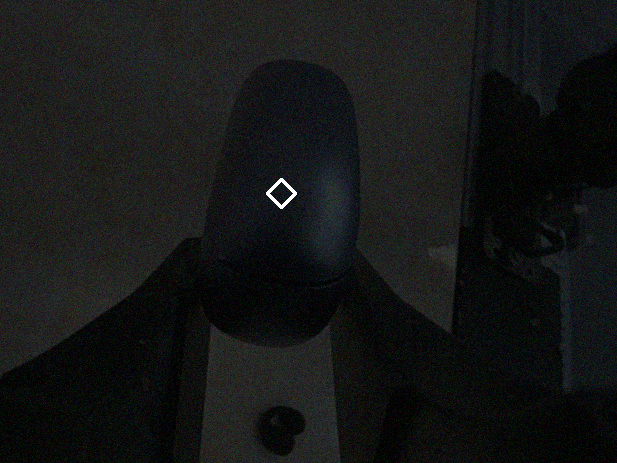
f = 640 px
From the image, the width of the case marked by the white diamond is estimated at 2.6 cm.
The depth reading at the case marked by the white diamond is 10.5 cm.
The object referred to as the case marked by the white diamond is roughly 5.4 cm long.
